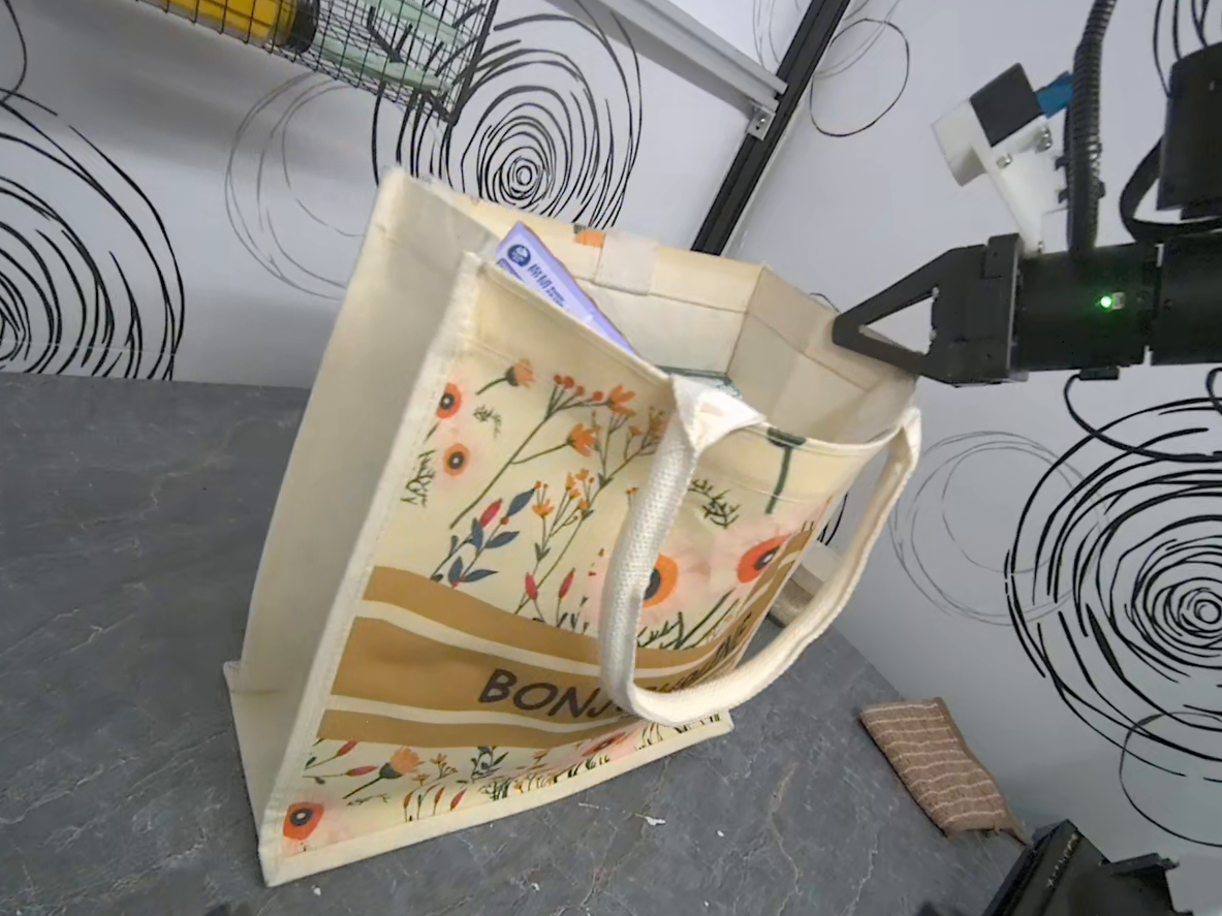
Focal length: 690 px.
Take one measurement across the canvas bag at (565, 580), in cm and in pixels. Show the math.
Real span ~ 35.7 cm
Endpoints: (492, 818), (668, 249)
Apparent span = sqrt((668 - 492)**2 + (818 - 249)**2) = 596 px
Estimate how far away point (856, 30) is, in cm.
80.2
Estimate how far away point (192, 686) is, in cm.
41.6
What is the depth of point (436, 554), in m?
0.272
